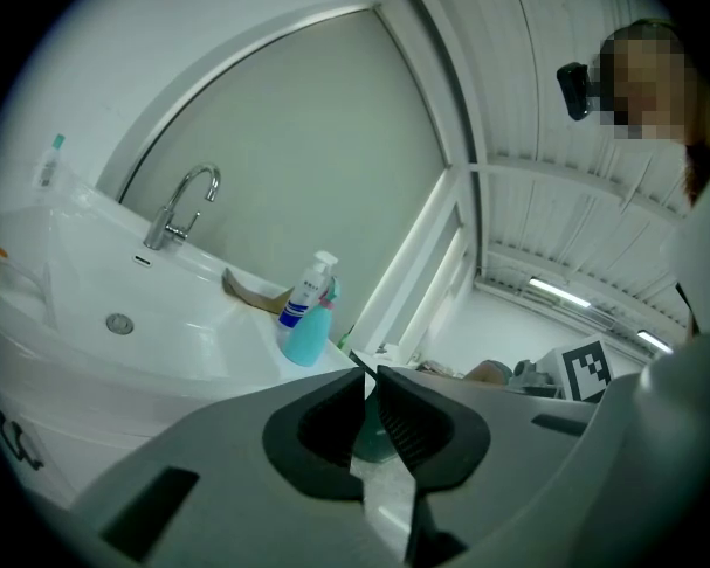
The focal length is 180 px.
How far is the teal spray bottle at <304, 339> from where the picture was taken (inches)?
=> ~13.9 inches
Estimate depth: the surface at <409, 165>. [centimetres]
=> ~117.8 centimetres
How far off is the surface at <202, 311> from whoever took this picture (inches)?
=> ~12.5 inches
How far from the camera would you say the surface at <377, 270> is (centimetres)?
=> ~140.2 centimetres
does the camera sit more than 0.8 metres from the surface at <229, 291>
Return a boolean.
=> False
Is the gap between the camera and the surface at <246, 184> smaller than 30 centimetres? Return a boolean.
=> False
